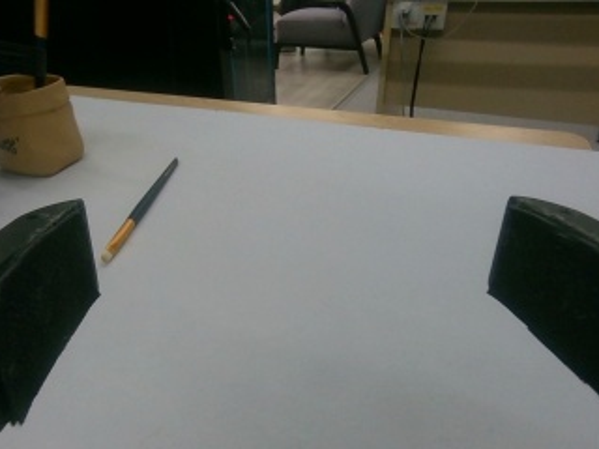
- The small tan pot at x=29, y=128 — depth in cm? Tell me briefly.
- 32.9 centimeters, roughly.
- Is the point at x=543, y=167 nearer to the point the photo was taken from than the point at x=145, y=264? Write 1 for yes and 0 for no.
- 0
- Between the point at x=388, y=386 and the point at x=219, y=133, how much farther out is the latter in cm? Tell me briefly.
- 25.4 centimeters.
